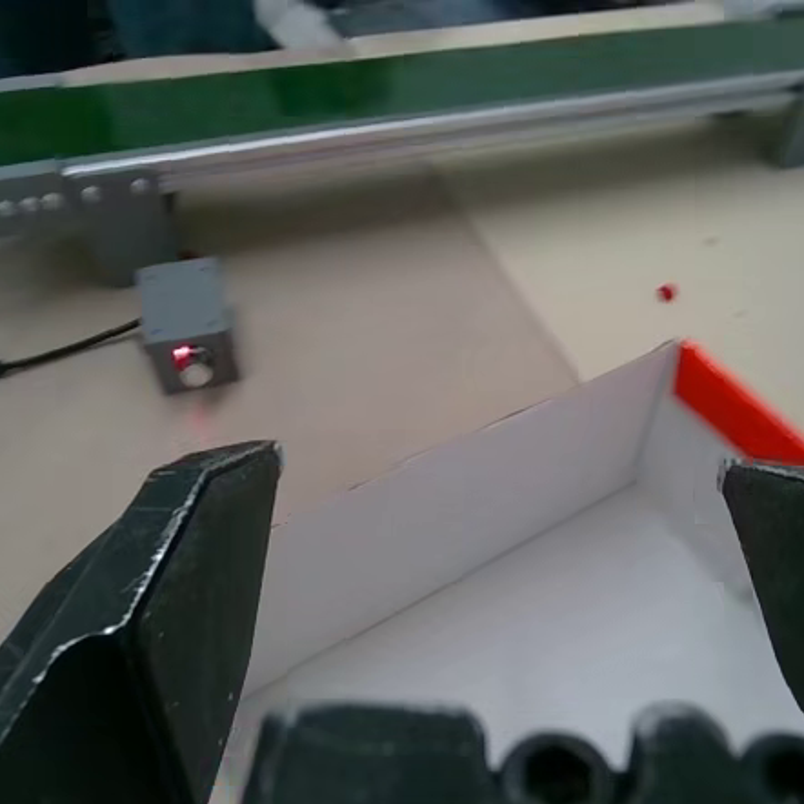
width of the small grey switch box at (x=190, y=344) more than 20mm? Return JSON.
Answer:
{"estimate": true}
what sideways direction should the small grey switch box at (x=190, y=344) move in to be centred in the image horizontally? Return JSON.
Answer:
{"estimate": "right"}
